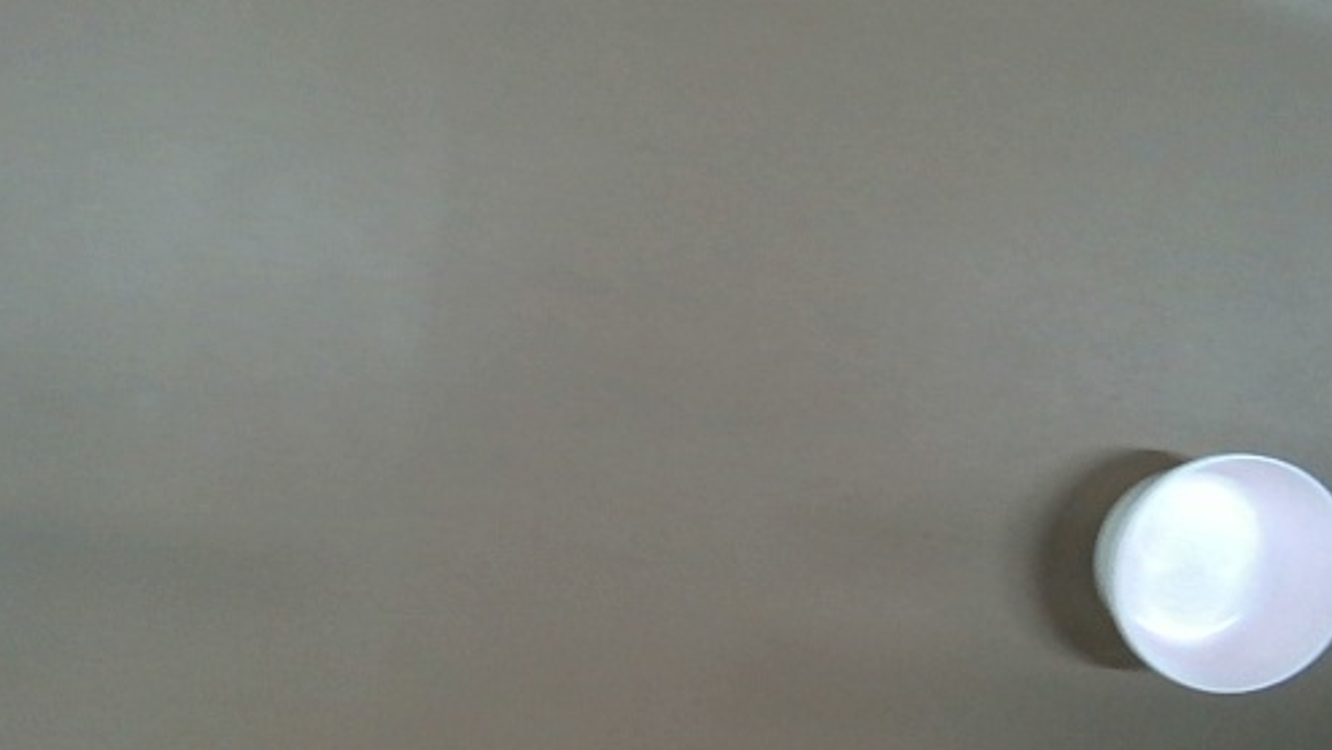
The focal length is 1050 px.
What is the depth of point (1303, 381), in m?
0.549
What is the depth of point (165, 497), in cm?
54.5
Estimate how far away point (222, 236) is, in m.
0.532
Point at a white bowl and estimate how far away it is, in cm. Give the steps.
Location: (1222, 557)
Edge pixels: (1179, 468), (1284, 678)
Apparent size = sqrt((1284 - 1179)^2 + (678 - 468)^2) = 235 px
Real size ≈ 11.9 cm
Depth = focal length * real size / apparent size = 1050 * 11.9 / 235 = 53.2 cm
